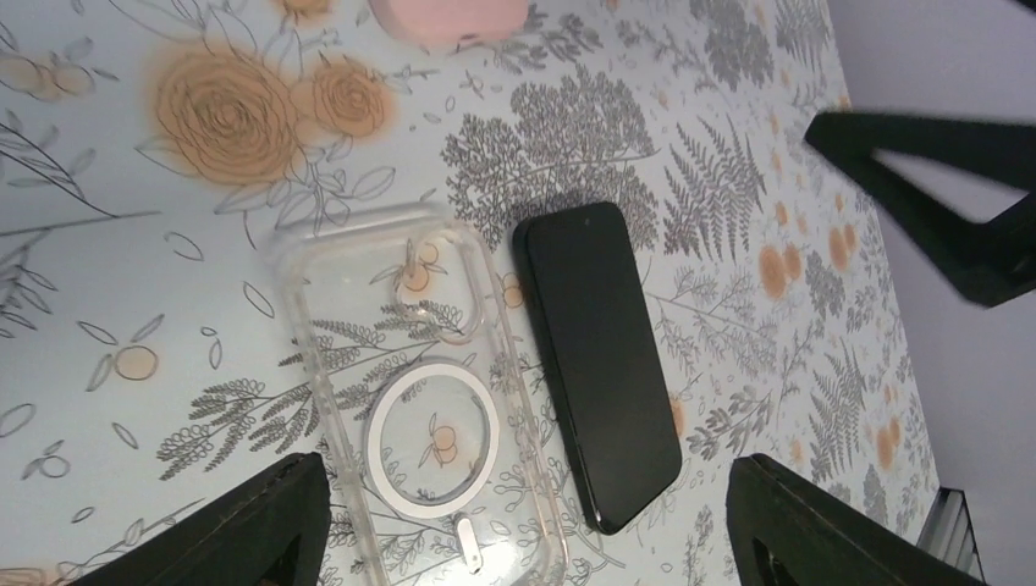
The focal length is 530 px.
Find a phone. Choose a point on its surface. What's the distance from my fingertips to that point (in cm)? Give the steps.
Where the fingertips would meet: pixel (530, 482), depth ~ 9.5 cm
Phone: pixel (573, 250), depth ~ 24.1 cm
Ahead = object depth - fingertip depth = 24.1 - 9.5 = 14.6 cm
Right of the fingertips ~ 2.2 cm
Down from the fingertips ~ -5.3 cm
Total distance = sqrt(ahead**2 + right**2 + down**2) = sqrt(14.6**2 + 2.2**2 + (-5.3)**2) = 15.7 cm
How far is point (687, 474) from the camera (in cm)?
29.1
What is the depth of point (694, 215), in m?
0.332
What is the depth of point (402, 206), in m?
0.198
